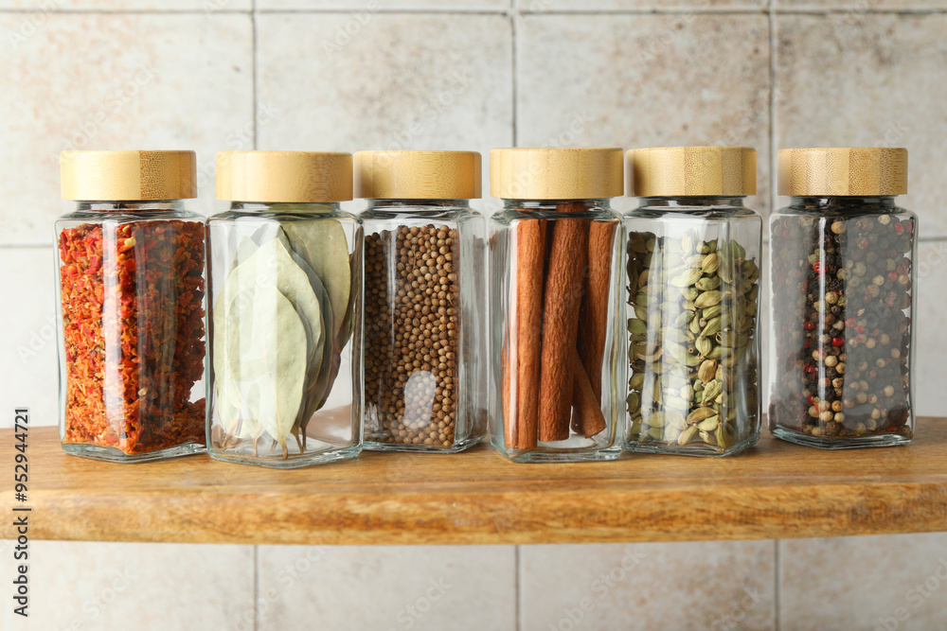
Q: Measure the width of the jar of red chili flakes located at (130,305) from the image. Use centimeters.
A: 4.8 cm.
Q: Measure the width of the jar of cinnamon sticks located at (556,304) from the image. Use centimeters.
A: 4.3 cm.
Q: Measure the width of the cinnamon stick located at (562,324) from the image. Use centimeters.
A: 1.1 cm.
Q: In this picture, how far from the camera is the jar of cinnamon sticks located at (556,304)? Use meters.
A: 0.376 m.
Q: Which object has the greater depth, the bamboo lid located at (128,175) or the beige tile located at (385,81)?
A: The beige tile.
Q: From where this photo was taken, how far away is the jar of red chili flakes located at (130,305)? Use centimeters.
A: 37.8 cm.
